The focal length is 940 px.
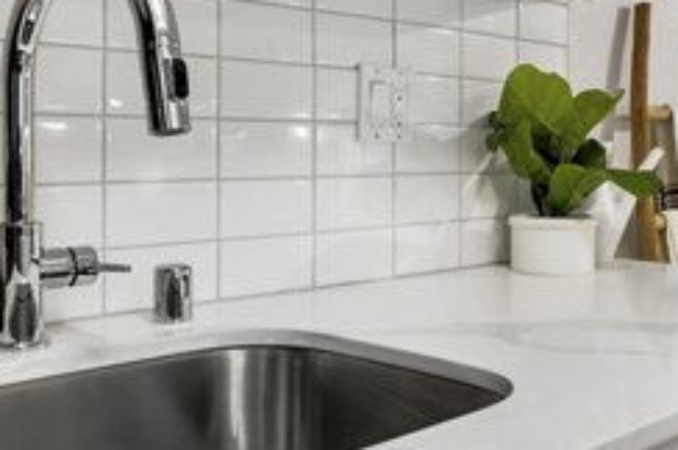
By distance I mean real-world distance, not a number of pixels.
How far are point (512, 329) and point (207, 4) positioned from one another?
0.59 metres

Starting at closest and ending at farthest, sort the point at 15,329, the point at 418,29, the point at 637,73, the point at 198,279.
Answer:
the point at 15,329, the point at 198,279, the point at 418,29, the point at 637,73

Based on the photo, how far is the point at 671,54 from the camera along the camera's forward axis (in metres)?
2.17

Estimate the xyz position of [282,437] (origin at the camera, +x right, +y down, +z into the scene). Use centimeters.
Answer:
(-7, 25, 114)

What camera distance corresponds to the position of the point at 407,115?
153 centimetres

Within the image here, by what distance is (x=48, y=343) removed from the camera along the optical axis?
104 cm

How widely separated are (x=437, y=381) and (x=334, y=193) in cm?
52

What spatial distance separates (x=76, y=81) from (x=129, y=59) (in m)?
0.08

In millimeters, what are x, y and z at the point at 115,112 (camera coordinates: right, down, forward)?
(-275, -140, 1182)

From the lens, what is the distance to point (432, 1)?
5.13 ft

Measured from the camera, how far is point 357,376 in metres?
1.08

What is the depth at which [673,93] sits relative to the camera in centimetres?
218

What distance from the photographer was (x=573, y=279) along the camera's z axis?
5.06 feet

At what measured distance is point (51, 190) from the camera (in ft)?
3.71

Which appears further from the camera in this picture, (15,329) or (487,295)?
(487,295)

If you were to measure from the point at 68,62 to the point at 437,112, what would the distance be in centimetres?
67

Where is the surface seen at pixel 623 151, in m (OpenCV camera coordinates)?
(0.60, -0.16, 1.96)

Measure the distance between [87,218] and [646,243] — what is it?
1.17 m

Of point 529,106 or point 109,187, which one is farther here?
point 529,106

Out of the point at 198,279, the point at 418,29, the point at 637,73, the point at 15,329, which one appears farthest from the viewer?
the point at 637,73

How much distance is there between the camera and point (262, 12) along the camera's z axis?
4.35ft

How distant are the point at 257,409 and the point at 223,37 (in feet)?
1.64

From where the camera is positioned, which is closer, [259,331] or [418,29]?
[259,331]
